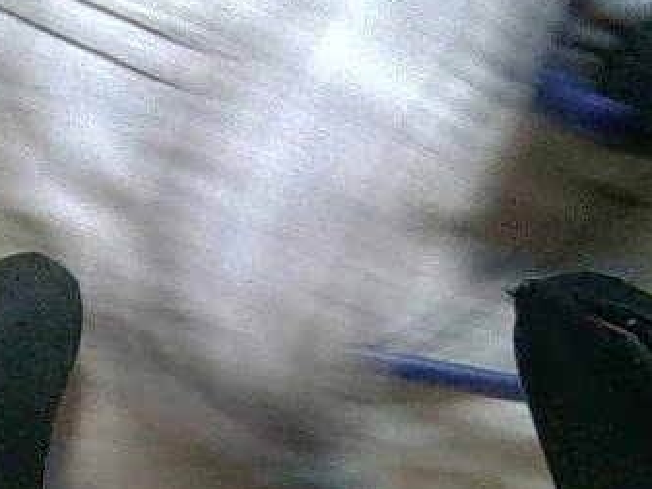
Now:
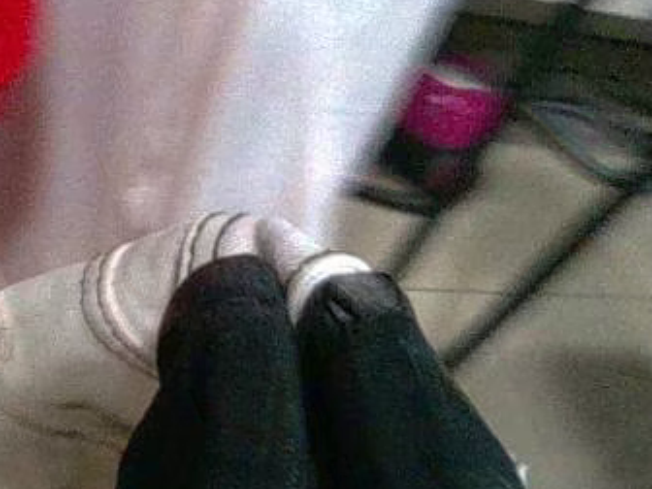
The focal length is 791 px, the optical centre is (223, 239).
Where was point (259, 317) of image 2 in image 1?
on the gripper
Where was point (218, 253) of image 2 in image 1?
moved
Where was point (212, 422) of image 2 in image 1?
on the gripper
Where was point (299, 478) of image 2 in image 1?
on the gripper
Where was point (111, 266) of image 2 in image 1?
moved
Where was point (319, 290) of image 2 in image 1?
on the gripper
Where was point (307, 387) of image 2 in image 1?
on the gripper
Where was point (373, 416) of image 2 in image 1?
on the gripper
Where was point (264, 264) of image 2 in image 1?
on the gripper
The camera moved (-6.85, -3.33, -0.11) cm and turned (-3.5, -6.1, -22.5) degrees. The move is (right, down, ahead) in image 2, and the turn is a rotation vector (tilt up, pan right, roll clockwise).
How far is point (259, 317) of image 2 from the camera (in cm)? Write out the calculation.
In image 1: it moves with the camera, so can't triangulate
Depth by eye ≈ 7.5 cm
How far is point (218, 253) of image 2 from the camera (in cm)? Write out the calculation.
In image 1: it moved, so can't triangulate
Depth by eye ≈ 10.2 cm
